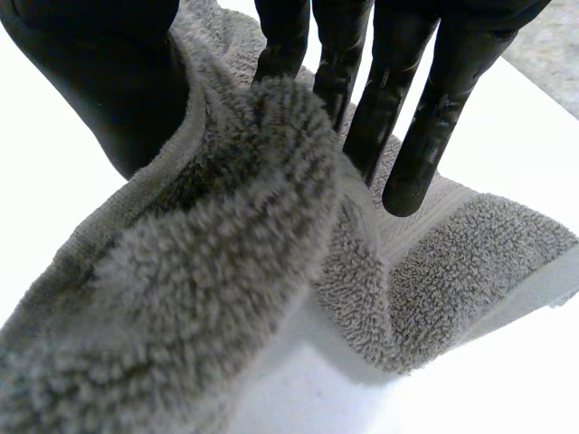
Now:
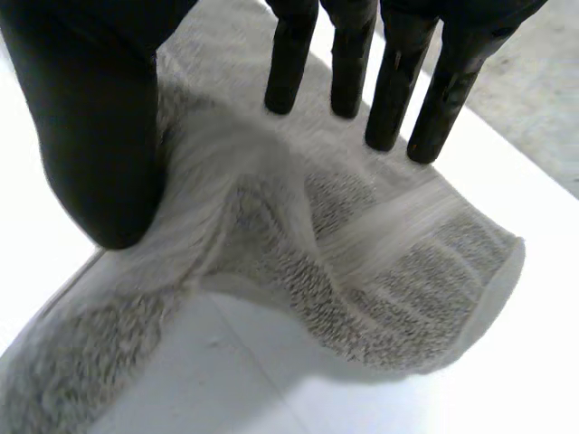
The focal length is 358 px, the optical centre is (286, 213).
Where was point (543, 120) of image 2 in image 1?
out of view
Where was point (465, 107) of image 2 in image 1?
[540, 90]
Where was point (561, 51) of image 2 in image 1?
out of view
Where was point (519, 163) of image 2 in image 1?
out of view
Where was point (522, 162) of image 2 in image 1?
out of view
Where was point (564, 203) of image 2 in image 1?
out of view
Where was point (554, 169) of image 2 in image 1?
out of view
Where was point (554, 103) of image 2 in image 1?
out of view
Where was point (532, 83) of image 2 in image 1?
out of view
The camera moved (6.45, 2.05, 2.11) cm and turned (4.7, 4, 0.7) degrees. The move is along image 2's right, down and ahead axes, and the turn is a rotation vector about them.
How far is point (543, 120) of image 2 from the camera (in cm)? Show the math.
Match in image 1: out of view, so can't triangulate
Estimated depth ≈ 49.9 cm
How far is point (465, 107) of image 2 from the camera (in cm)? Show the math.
Match in image 1: (540, 90)
Lens distortion: small
With the camera's turn undone = (540, 90) rotated by (-4.7, -4, -0.7) degrees = (498, 124)
Shift in x = 498 - 465 = 33 px
Pixels from centre = 498 - 286 = 212 px
Depth = (focal length * move right - pixels from centre * move ahead) / shift = (358 * 6.45 - 212 * 2.11) / 33 = (2309.1 - 447.32) / 33 = 1861.78 / 33 = 56.4 cm
